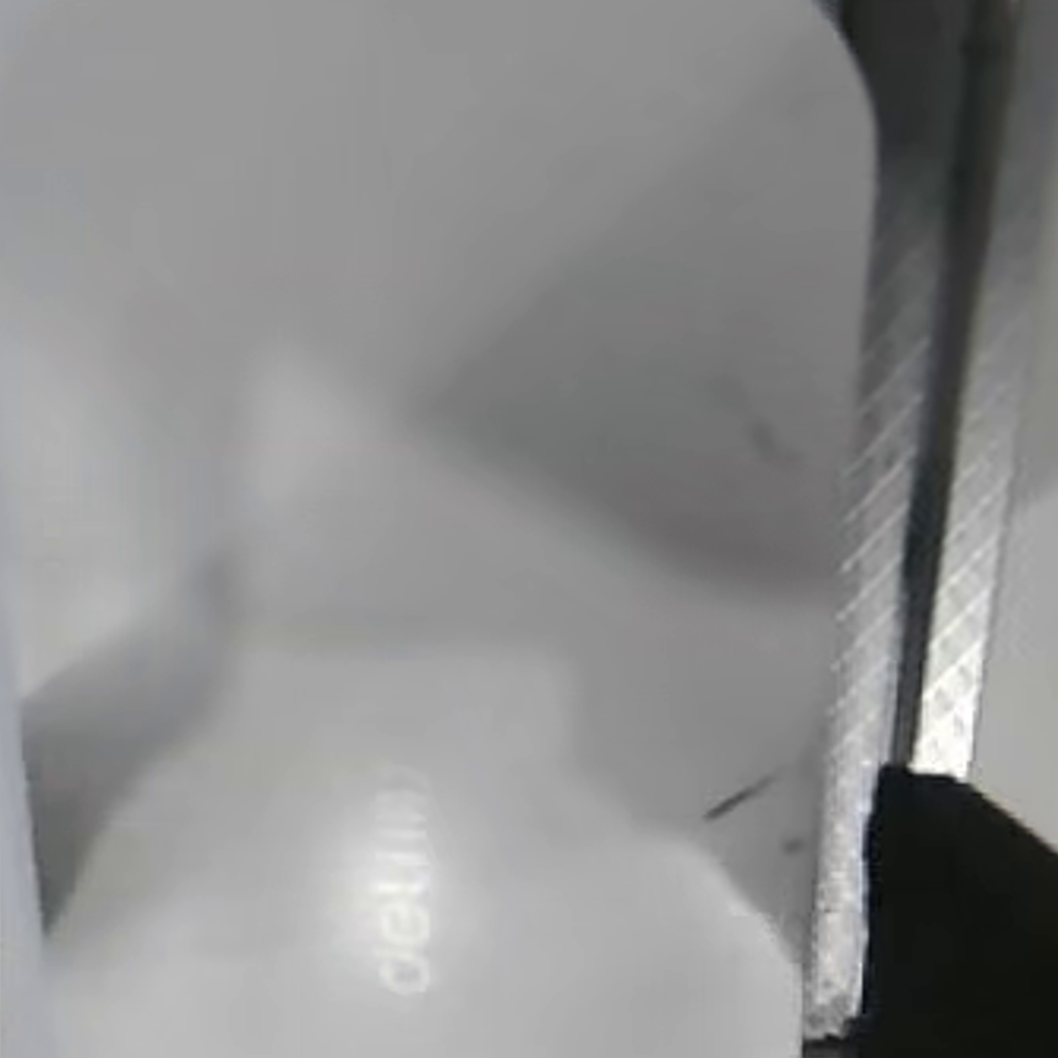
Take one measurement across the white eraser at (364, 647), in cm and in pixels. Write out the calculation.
True size ≈ 5.9 cm
Endpoints: (20, 647), (835, 647)
Size in pixels = 835 - 20 = 815 px
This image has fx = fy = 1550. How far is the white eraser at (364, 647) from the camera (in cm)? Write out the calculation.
Depth = focal length × true size / size in pixels = 1550 × 5.9 / 815 = 11.2 cm
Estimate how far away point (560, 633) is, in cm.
10.9
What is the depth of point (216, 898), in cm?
12.1
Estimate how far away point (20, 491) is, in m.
0.112
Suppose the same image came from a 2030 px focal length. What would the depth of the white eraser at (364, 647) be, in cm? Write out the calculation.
Depth = focal length × true size / size in pixels = 2030 × 5.9 / 815 = 14.7 cm
